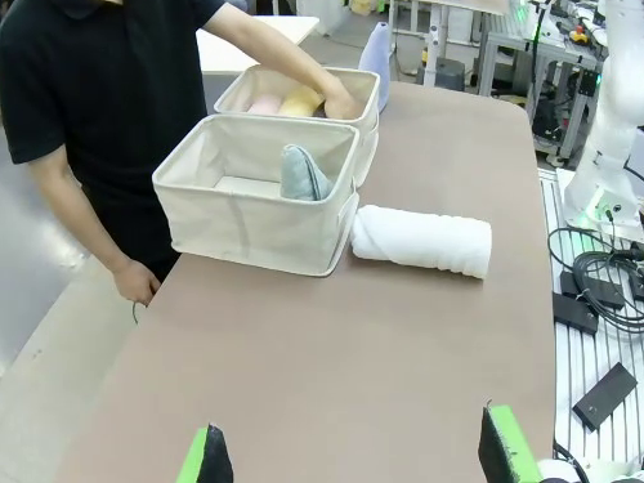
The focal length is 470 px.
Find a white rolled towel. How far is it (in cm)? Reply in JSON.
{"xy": [423, 238], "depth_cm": 65.9}
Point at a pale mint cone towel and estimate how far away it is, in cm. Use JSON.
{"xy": [303, 175], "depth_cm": 59.9}
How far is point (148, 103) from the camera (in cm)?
75.5
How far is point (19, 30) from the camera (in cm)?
54.4
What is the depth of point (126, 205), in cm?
86.7
